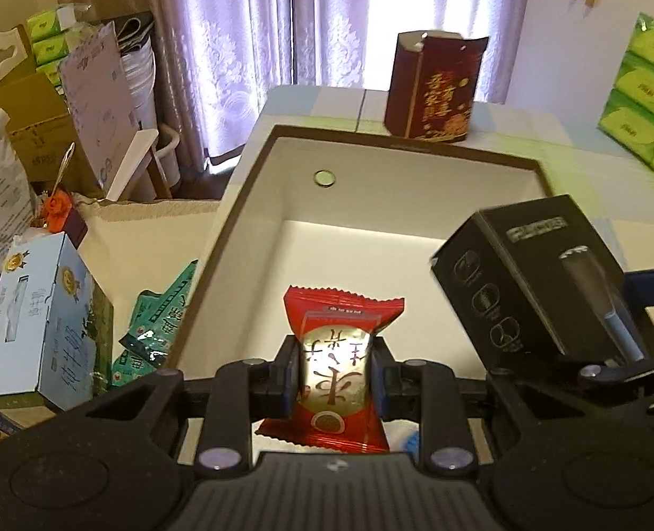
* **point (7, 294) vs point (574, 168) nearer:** point (7, 294)
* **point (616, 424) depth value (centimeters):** 5.9
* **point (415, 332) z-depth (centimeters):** 32.3
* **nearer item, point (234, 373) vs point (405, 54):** point (234, 373)
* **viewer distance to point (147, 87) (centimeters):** 110.9
